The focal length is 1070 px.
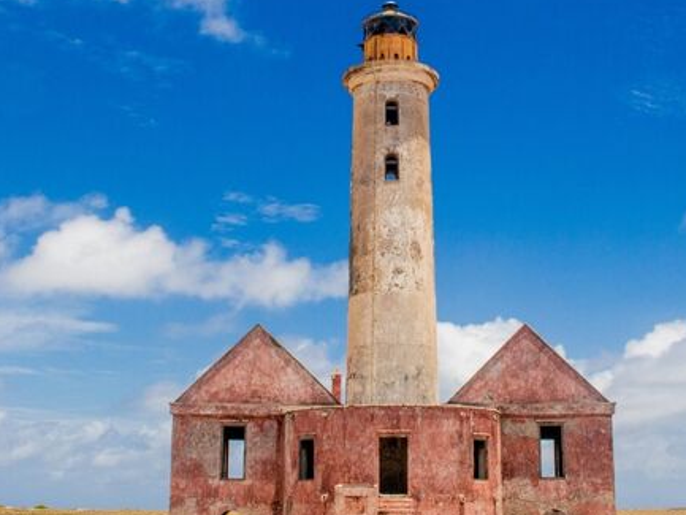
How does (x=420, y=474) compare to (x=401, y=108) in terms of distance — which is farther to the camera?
(x=401, y=108)

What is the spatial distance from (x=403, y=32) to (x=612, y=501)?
53.7ft

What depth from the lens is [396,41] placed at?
113 feet

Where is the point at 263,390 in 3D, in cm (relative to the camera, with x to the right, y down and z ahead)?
(-249, 419, 3367)

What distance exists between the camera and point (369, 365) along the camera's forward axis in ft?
104

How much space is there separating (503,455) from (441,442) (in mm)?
5613

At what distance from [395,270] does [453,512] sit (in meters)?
7.61

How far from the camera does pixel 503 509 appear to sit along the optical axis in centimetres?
3269

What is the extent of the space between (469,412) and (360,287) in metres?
5.48

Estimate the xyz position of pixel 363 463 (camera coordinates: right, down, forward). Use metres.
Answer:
(0.55, 5.45, 28.18)

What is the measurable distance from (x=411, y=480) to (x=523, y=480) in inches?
255

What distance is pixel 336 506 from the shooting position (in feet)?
90.0

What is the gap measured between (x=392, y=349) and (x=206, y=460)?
6727 mm

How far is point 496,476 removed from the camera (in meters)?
30.4

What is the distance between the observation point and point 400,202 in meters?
32.5

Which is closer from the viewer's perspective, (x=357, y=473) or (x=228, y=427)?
(x=357, y=473)

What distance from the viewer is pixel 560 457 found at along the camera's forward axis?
33.7m

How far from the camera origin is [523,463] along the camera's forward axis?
3329cm

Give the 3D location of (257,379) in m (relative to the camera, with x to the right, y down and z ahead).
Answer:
(-2.70, 3.86, 33.84)

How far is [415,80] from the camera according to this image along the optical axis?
1326 inches
